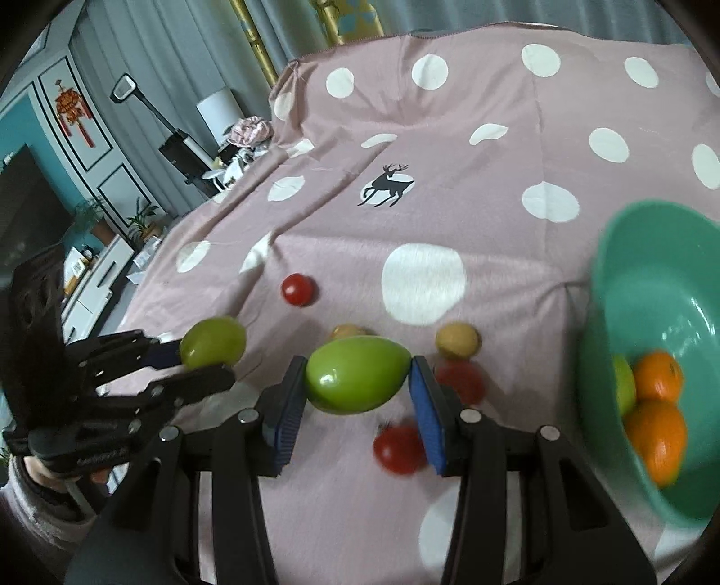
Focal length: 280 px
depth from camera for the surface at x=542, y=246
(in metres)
0.203 m.
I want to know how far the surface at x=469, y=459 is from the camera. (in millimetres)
Its depth is about 61 mm.
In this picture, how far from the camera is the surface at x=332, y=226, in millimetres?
It's about 298 mm away.
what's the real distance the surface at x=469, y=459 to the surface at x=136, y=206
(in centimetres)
The distance is about 264.3 cm.
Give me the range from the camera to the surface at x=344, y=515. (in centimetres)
Looks like 12.9 cm.
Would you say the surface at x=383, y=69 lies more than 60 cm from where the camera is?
No.
